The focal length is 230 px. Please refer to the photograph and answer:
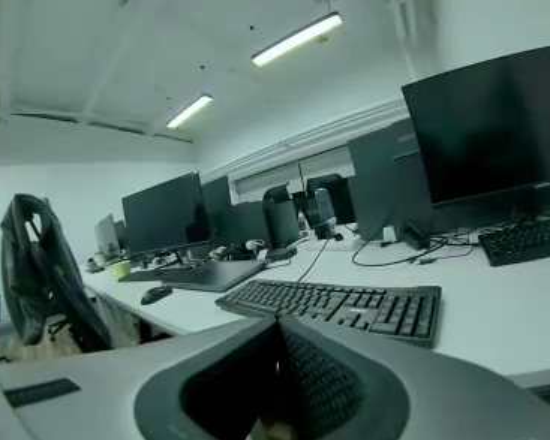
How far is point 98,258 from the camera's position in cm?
199.0

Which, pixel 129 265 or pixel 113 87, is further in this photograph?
pixel 113 87

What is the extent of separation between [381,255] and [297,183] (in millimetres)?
3666

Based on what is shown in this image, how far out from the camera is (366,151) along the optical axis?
902 millimetres

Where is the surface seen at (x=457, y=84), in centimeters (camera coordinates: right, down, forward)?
(48.7, -35.2, 43.9)

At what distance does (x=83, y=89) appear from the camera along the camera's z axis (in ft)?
8.47

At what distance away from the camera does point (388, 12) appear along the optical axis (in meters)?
2.13

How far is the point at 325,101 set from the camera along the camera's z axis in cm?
317.5

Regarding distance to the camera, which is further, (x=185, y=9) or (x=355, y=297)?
(x=185, y=9)

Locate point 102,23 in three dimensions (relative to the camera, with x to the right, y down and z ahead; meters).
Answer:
(-2.011, -2.221, 1.677)

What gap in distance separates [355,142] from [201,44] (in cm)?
297.0

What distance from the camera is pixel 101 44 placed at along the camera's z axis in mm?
1962

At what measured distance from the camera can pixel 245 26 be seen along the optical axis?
2.37m

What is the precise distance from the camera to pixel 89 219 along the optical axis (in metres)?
3.11

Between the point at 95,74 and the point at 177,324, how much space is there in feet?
12.70

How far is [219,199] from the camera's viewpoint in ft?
4.31

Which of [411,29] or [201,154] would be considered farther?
[201,154]

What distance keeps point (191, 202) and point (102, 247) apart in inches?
73.48

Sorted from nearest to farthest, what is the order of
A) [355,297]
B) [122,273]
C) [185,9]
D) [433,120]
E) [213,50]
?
[355,297] → [433,120] → [122,273] → [185,9] → [213,50]

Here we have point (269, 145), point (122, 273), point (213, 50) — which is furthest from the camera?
point (269, 145)

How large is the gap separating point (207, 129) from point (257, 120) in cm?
135.3

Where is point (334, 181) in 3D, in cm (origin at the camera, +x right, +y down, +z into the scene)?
(51.5, -32.5, 188.3)

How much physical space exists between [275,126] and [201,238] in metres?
3.20
